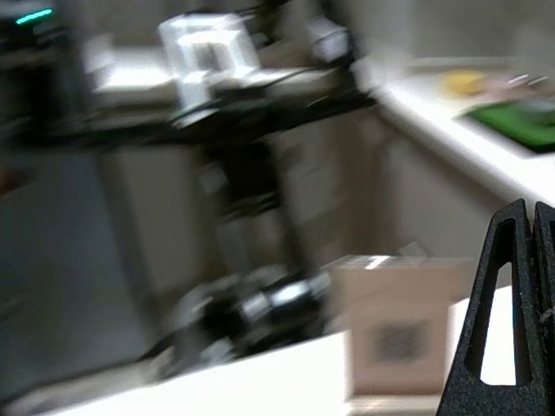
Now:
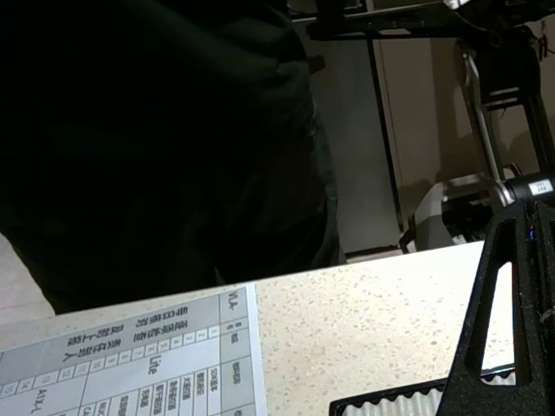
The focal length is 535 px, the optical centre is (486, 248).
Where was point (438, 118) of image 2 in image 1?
[194, 220]
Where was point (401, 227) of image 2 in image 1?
[158, 336]
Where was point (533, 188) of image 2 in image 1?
[286, 290]
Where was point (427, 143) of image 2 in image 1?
[183, 246]
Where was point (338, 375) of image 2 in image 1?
out of view
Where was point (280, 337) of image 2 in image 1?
out of view
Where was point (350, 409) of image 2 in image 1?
out of view
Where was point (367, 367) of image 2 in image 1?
out of view
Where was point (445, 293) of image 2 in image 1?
out of view
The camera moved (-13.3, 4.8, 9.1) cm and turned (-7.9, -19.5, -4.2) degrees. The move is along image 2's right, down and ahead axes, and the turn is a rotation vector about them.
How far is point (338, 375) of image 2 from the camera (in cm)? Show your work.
In image 1: out of view, so can't triangulate
Depth by eye ≈ 35.6 cm
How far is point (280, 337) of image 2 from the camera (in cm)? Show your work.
In image 1: out of view, so can't triangulate
Depth by eye ≈ 38.5 cm
